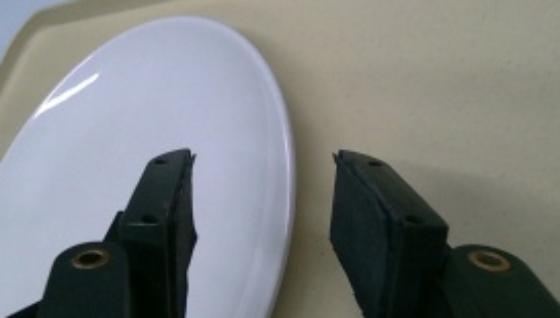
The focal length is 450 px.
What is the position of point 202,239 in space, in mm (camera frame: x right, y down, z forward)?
(-29, 29, 161)

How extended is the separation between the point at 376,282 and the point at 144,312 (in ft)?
0.134

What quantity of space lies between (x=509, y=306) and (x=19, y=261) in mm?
225

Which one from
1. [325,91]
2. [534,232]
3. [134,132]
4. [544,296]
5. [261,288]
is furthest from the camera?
[134,132]

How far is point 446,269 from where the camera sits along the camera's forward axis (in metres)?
0.074

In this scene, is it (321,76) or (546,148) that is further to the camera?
(321,76)

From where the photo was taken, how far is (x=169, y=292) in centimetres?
7.4

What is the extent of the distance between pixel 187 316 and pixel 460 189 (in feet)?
0.312

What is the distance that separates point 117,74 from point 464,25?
0.162 m

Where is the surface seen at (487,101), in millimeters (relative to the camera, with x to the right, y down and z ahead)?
(55, -15, 128)

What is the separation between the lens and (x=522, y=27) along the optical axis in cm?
13.1

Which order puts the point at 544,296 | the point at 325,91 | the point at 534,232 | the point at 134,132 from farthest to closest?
1. the point at 134,132
2. the point at 325,91
3. the point at 534,232
4. the point at 544,296

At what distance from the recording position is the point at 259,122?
164 mm

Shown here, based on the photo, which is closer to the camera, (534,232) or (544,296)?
(544,296)

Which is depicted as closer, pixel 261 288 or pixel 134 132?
pixel 261 288

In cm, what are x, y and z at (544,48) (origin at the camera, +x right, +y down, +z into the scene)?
(6.8, -2.9, 12.6)

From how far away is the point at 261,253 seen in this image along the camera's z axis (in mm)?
142

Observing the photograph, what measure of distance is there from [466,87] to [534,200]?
37 millimetres

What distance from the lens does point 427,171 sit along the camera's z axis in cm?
12.9

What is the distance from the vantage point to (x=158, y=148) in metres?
0.194

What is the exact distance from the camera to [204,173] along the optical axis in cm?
17.4

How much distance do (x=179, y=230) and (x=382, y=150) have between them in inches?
3.04

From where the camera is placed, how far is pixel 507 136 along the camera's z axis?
0.122m
